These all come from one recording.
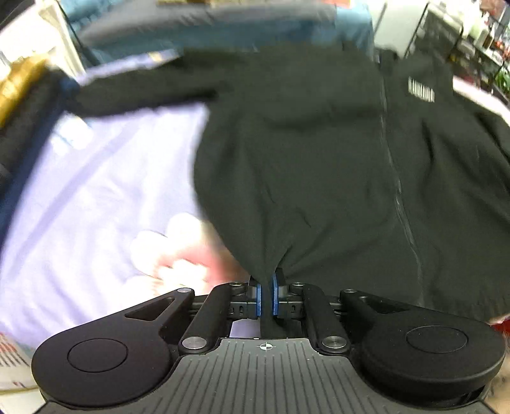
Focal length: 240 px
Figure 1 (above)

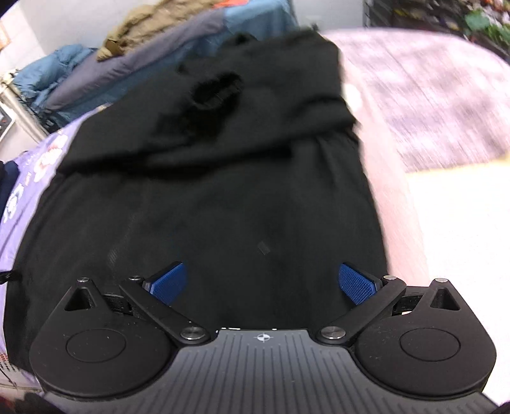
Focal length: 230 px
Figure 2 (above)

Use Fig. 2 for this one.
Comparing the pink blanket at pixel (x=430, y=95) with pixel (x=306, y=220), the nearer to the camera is pixel (x=306, y=220).
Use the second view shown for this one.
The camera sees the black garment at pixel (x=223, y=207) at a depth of 9.9 in.
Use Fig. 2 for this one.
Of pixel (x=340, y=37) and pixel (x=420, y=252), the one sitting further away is pixel (x=340, y=37).
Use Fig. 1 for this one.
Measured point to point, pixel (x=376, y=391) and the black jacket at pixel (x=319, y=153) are 12.0 in apart.
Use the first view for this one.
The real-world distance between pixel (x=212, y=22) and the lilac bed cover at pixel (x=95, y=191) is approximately 34.1 in.
